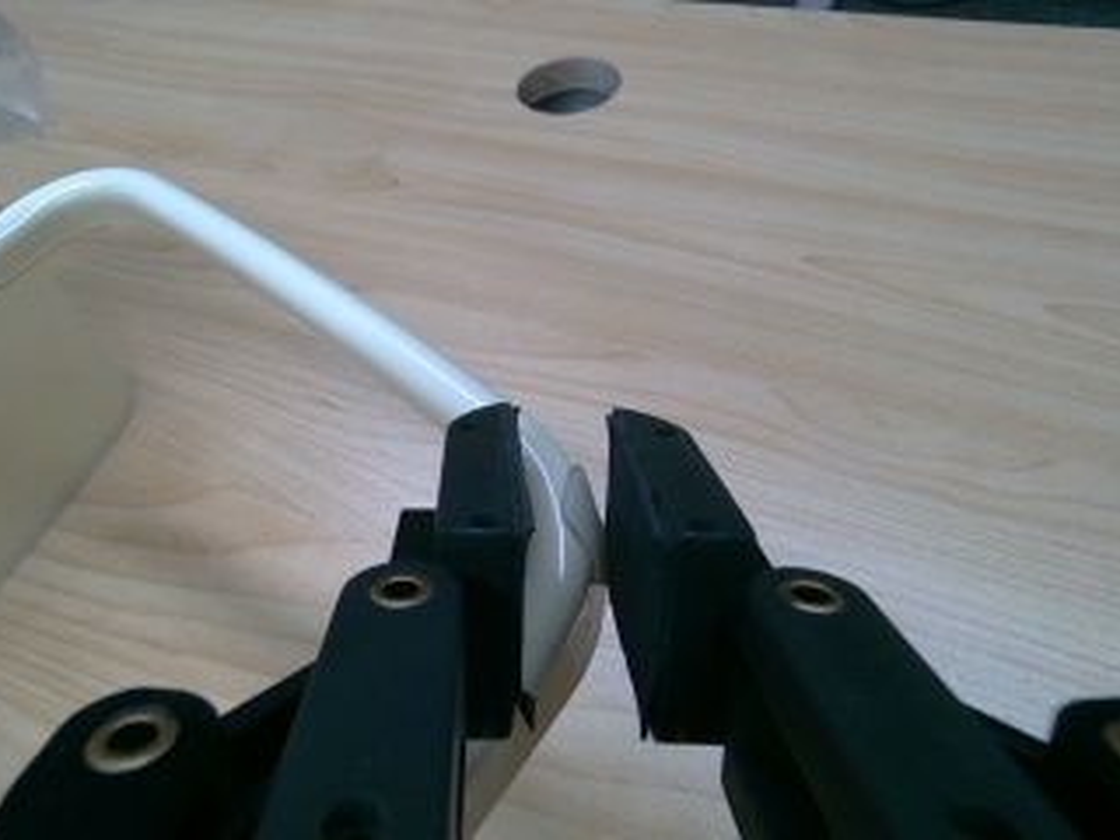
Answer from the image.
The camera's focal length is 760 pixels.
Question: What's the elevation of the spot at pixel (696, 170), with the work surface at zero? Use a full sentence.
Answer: Measured up from the work surface, the spot at pixel (696, 170) is at 0.0cm.

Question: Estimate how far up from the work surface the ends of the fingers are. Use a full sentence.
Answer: The fingertips are 10.6cm off the work surface.

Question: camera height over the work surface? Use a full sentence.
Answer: The lens's height over the work surface is 20.0cm.

